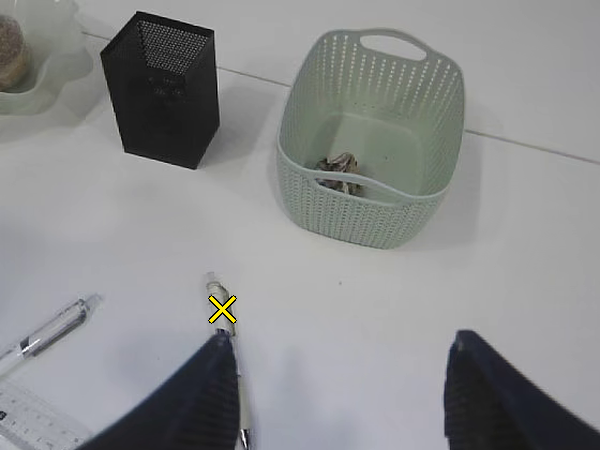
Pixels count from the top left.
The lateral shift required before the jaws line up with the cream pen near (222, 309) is 8.8 centimetres to the left.
